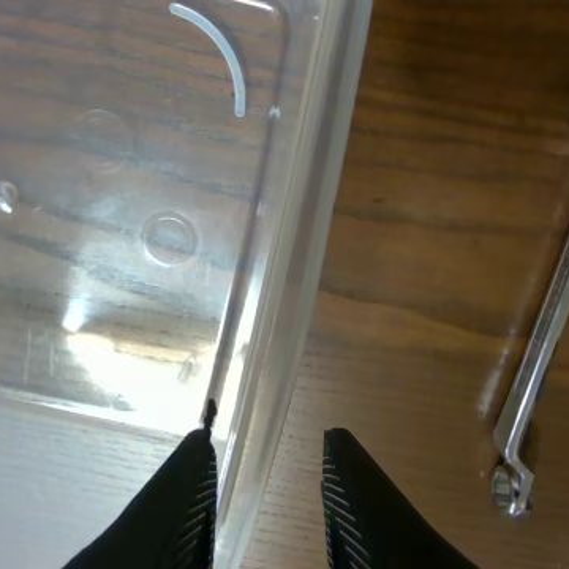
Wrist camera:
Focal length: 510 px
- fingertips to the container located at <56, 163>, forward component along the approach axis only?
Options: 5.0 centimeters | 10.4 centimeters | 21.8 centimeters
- 10.4 centimeters
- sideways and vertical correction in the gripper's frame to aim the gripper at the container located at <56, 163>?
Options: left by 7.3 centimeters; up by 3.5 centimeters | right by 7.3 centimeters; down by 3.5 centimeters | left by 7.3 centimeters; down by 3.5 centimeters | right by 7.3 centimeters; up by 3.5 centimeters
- left by 7.3 centimeters; up by 3.5 centimeters
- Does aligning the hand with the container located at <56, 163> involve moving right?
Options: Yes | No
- No
